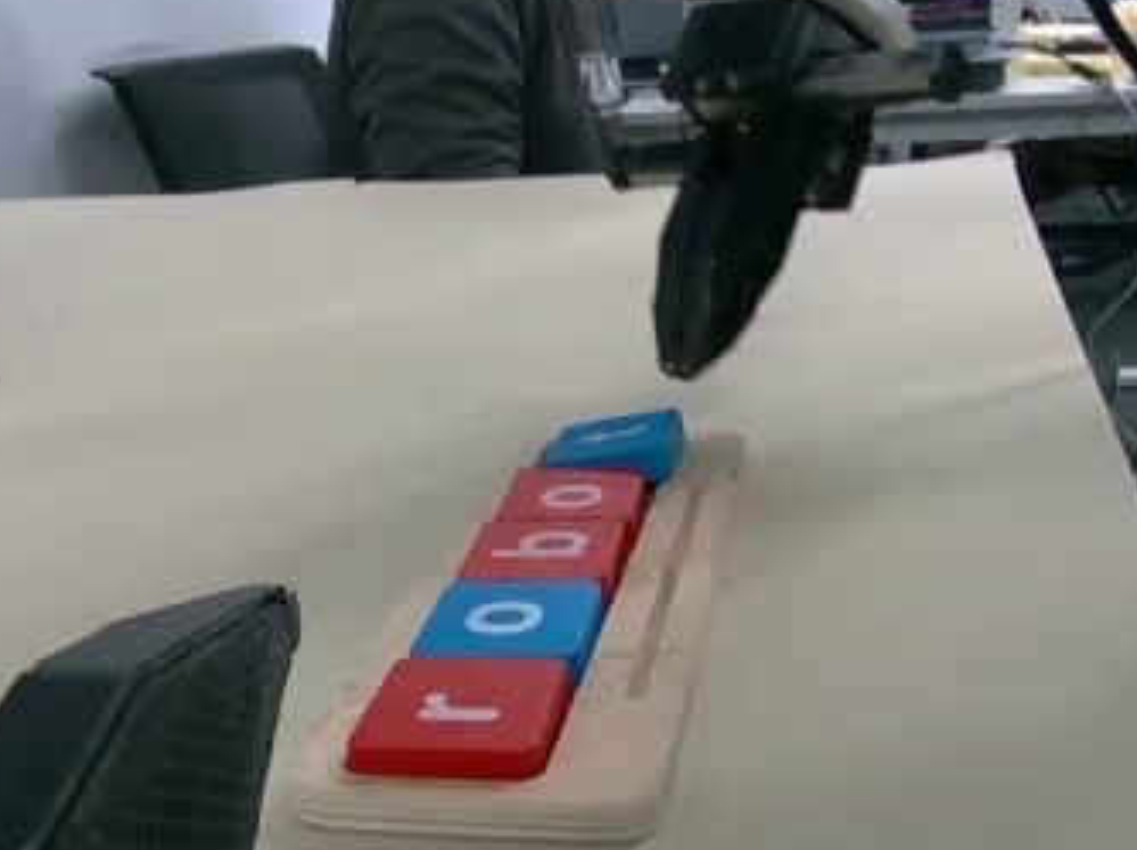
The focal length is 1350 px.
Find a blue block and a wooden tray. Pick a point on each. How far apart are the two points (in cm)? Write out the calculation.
Blue block: at (643, 445), depth: about 31.3 cm
Wooden tray: at (606, 786), depth: about 19.7 cm
Offset in the image plane: about 6.0 cm
Depth offset = 31.3 - 19.7 = 11.6 cm
Distance = sqrt(offset in the image plane^2 + depth offset^2) = sqrt(6.0^2 + 11.6^2) = 13.1 cm
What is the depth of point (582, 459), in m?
0.314
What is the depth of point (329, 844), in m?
0.198
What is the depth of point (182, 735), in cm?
7.8
